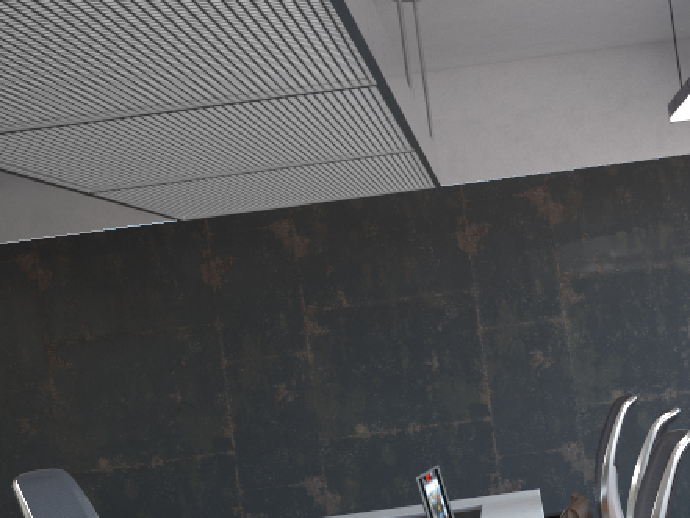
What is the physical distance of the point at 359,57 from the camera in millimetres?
3636

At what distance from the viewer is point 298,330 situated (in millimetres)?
9787

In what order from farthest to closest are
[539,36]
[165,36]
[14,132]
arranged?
[539,36], [14,132], [165,36]

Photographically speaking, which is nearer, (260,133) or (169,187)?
(260,133)

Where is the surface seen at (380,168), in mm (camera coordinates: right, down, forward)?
(163, -405, 6208)

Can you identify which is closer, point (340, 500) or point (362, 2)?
point (362, 2)

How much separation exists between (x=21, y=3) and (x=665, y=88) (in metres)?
7.41

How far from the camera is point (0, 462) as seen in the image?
9.99 m

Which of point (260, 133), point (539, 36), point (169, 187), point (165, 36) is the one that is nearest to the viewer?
point (165, 36)

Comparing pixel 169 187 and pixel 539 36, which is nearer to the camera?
pixel 169 187

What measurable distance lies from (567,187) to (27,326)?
3.89 metres

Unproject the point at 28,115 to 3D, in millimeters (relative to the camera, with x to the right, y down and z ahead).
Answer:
(-861, -397, 3954)

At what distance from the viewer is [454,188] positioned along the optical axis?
9699 mm

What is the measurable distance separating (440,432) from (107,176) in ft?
15.6

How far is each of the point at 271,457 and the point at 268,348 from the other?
76cm

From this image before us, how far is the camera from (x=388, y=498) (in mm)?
9666

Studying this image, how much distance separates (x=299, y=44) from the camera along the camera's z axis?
3.40 metres

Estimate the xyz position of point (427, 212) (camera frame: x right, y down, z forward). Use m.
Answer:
(0.58, -0.33, 9.71)

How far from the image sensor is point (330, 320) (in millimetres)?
9763

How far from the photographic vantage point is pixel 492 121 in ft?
31.8

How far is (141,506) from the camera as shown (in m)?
9.87

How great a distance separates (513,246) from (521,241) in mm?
64

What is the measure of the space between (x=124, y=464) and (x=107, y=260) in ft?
4.65
